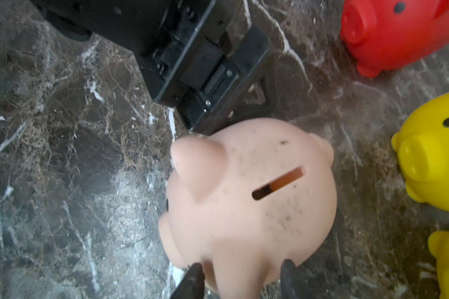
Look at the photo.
To line the gripper up with the red pig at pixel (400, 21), it should move 13.3 cm to the right and 11.2 cm up.
Aiming the tool tip at the pale pink piggy bank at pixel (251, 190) without moving forward requires 0.4 cm to the right and 2.9 cm up.
Moving straight along its axis, the tool tip reaches the level of the red pig after 13.7 cm.
The approach depth from the fingertips to the pale pink piggy bank is about 2.3 cm.
